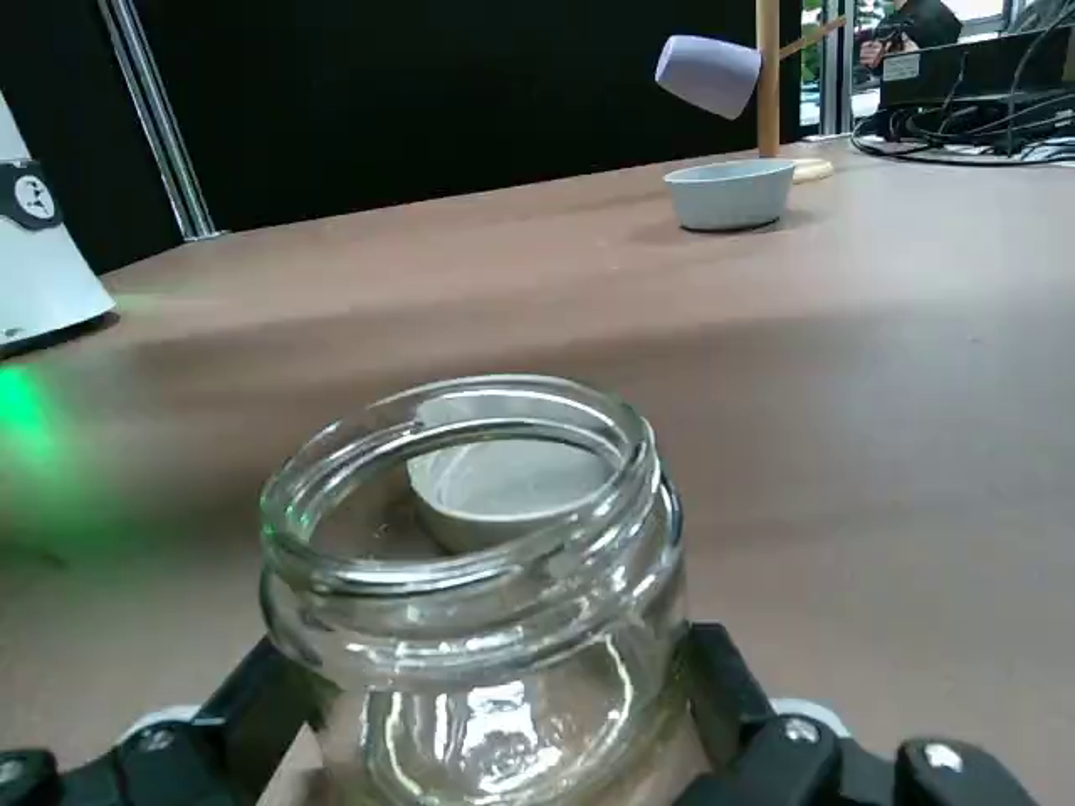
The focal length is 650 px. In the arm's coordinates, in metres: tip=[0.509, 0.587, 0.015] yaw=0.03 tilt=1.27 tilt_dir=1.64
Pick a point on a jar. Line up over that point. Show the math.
Jar: pixel (501, 672)
Going straight down, the gripper lands at: (504, 633)
Error right in the image: about 0.006 m
Error up in the image: about -0.038 m
Image right, in the arm's axes = (cos(yaw), sin(yaw)) = (cos(0.03), sin(0.03)) = (1.000, 0.030)
Image up, in the arm's axes = (-sin(yaw), cos(yaw)) = (-0.030, 1.000)
Move = error right * image right + error up * image up = 0.006 * (1.000, 0.030) + (-0.038) * (-0.030, 1.000) = (0.007, -0.038) m
New position = tip + move = (0.509, 0.587) + (0.007, -0.038) = (0.516, 0.549) m
Distance to move = sqrt(0.007^2 + (-0.038)^2) = 0.039 m
Lined up to begin with (within 0.02 m)? 0.039 >= 0.02, so no
